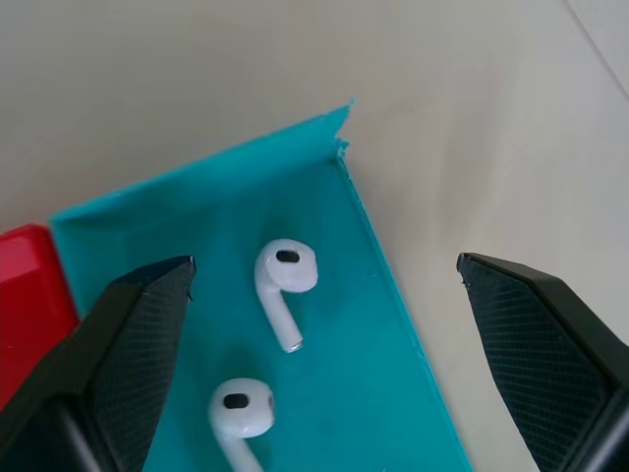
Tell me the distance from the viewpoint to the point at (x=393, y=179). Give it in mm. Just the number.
147
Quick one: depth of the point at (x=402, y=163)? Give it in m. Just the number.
0.148
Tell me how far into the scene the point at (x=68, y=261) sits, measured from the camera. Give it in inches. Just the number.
4.3
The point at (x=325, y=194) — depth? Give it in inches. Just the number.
5.7
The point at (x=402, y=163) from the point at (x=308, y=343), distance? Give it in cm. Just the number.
7.6
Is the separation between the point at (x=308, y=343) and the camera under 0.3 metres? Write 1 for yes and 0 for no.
1
